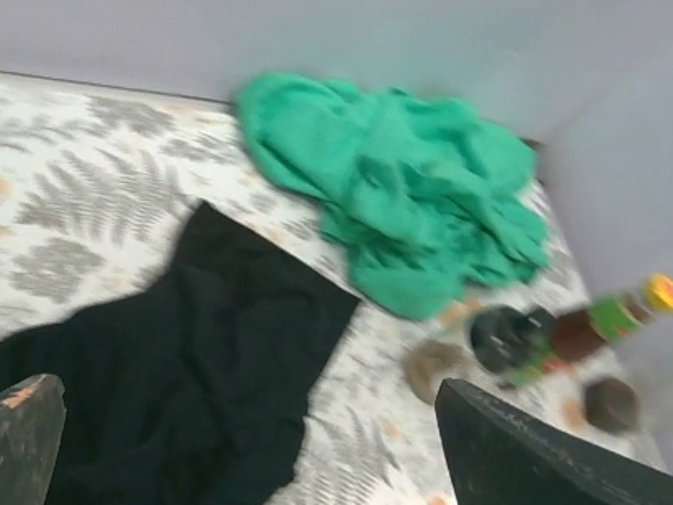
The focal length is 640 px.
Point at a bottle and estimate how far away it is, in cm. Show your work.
Location: (603, 322)
Endpoints: (579, 309), (599, 348)
Size in pixels = √((599 − 579)² + (348 − 309)²) = 44 px
Actual size ≈ 3.9 cm
Distance = focal length × actual size / size in pixels = 640 × 3.9 / 44 = 56.7 cm
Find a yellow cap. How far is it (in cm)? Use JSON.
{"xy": [665, 298], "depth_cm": 51.6}
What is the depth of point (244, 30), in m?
0.616
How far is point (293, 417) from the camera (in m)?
0.473
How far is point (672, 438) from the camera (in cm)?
75.1
